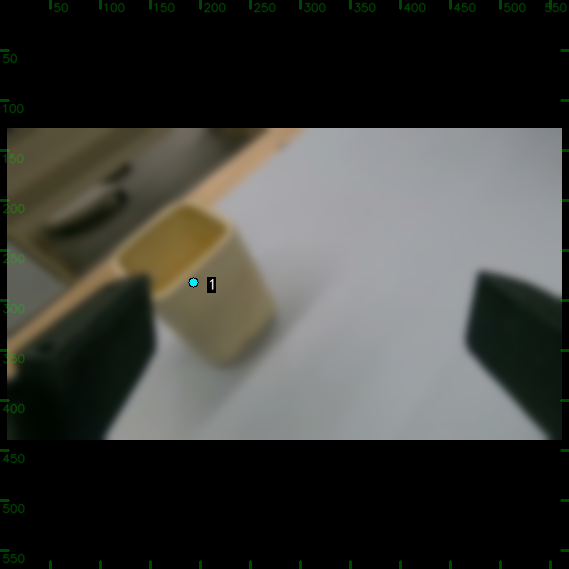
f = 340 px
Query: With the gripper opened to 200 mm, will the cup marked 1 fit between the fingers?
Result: Yes.
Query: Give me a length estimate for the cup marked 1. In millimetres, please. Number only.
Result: 127
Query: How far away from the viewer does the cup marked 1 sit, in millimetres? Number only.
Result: 220
